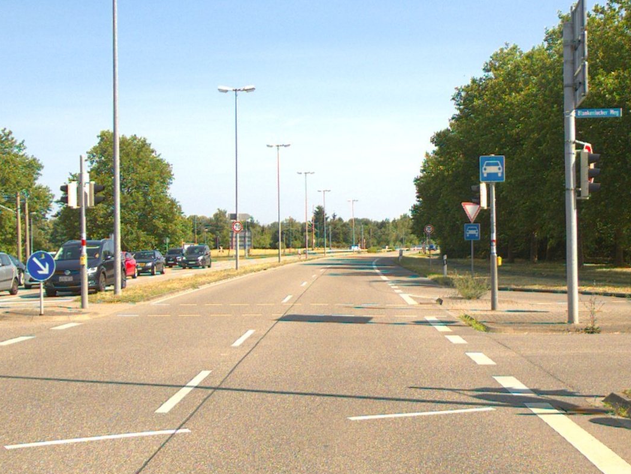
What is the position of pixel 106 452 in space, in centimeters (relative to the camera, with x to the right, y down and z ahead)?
(-154, 153, 728)

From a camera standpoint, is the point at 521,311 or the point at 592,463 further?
the point at 521,311

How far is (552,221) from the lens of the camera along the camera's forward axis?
173 ft

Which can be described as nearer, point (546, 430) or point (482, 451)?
point (482, 451)

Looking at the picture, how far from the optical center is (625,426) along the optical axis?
26.6ft

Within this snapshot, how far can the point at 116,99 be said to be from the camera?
2777cm

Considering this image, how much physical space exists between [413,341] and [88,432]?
8430mm

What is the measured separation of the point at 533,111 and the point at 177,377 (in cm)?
4287

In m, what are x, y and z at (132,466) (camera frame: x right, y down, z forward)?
(-1.29, 1.54, 6.90)

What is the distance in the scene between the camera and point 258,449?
24.2 feet

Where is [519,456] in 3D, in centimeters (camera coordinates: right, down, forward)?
(148, 152, 695)

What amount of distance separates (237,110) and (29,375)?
46.2 metres

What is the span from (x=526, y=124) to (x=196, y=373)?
45042mm

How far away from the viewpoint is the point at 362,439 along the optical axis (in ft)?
25.1

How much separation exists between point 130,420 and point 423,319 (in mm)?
12439

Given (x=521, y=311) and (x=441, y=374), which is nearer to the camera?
(x=441, y=374)

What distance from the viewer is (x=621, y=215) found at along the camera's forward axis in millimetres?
58114

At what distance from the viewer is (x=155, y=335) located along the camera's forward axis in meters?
16.7

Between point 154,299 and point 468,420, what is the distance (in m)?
20.4

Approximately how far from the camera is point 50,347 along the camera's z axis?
15.0m

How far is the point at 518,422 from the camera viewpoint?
8.36 metres

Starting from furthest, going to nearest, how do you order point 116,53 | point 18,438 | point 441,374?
point 116,53 → point 441,374 → point 18,438

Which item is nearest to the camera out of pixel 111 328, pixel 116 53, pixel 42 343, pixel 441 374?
pixel 441 374
